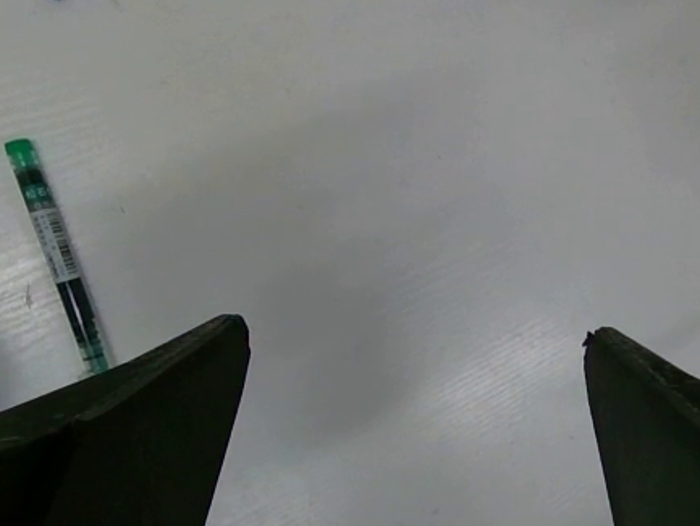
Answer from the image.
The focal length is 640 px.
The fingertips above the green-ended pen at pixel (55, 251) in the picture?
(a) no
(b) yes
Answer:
(a) no
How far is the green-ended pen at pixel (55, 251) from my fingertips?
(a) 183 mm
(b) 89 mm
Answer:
(a) 183 mm
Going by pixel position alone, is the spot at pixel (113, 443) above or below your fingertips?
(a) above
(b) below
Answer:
(b) below
